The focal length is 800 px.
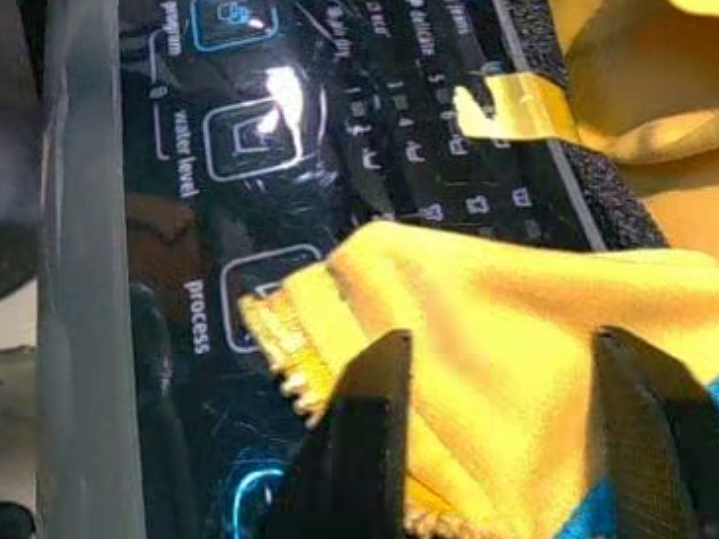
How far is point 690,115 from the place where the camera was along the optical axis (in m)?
0.159

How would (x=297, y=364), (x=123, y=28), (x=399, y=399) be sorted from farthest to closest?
(x=123, y=28), (x=297, y=364), (x=399, y=399)

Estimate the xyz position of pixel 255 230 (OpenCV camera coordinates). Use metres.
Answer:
(-0.018, -0.007, 0.140)

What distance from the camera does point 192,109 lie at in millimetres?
155

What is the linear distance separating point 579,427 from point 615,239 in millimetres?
38

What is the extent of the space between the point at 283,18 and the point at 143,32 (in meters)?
0.029

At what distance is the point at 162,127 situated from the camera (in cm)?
15.4

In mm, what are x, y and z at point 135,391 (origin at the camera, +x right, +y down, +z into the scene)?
(-35, 19, 128)

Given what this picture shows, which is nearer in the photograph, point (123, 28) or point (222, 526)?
point (222, 526)

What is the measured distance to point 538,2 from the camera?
15.7 cm

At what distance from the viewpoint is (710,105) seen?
16.6cm

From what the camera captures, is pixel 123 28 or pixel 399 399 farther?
pixel 123 28

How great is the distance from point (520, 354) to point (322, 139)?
5.8cm

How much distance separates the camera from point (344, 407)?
0.091 m

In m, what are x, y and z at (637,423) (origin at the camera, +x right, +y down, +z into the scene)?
(0.033, 0.018, 0.092)

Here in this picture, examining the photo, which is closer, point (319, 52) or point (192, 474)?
point (192, 474)

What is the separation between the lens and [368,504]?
78mm

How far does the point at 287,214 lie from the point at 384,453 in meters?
0.067

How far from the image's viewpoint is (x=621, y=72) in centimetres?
18.0

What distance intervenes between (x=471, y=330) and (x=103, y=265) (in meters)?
0.066

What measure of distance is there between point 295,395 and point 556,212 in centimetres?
5.4

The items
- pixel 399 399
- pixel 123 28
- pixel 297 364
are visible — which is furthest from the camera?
pixel 123 28

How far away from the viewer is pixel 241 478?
119 millimetres
